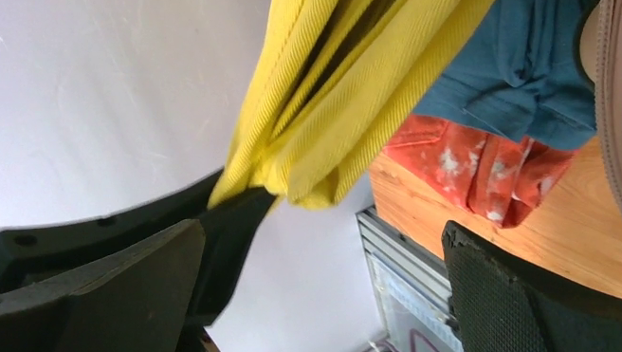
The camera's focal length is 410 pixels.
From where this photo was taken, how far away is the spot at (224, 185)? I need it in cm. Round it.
21
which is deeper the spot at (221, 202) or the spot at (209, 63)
spot at (209, 63)
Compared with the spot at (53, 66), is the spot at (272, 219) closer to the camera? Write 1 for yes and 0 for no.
0
